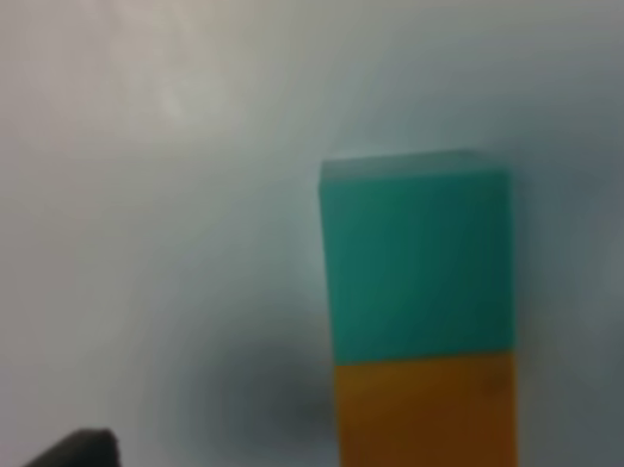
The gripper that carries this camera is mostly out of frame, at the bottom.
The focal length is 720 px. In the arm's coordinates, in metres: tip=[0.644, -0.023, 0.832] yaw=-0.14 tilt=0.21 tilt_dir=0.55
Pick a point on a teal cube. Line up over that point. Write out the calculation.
Teal cube: pixel (418, 225)
Going straight down, the gripper lands at: (369, 366)
Error right in the picture ≈ 0.011 m
Error up in the picture ≈ 0.032 m
Picture right, in the arm's axes = (cos(yaw), sin(yaw)) = (cos(-0.14), sin(-0.14)) = (0.990, -0.140)
Picture up, in the arm's axes = (-sin(yaw), cos(yaw)) = (0.140, 0.990)
Move = error right × picture right + error up × picture up = 0.011 × (0.990, -0.140) + 0.032 × (0.140, 0.990) = (0.015, 0.030) m
Target = tip + move = (0.644, -0.023) + (0.015, 0.030) = (0.659, 0.007) m
Length of the move = √(0.015² + 0.030²) = 0.034 m
Already lined up (within 0.02 m)? 0.034 ≥ 0.02, so no
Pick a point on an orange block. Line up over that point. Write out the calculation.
Orange block: pixel (427, 434)
Going straight down, the gripper lands at: (369, 366)
Error right in the picture ≈ 0.014 m
Error up in the picture ≈ -0.017 m
Picture right, in the arm's axes = (cos(yaw), sin(yaw)) = (cos(-0.14), sin(-0.14)) = (0.990, -0.140)
Picture up, in the arm's axes = (-sin(yaw), cos(yaw)) = (0.140, 0.990)
Move = error right × picture right + error up × picture up = 0.014 × (0.990, -0.140) + (-0.017) × (0.140, 0.990) = (0.011, -0.019) m
Target = tip + move = (0.644, -0.023) + (0.011, -0.019) = (0.655, -0.042) m
Length of the move = √(0.011² + (-0.019)²) = 0.022 m
Already lined up (within 0.02 m)? 0.022 ≥ 0.02, so no
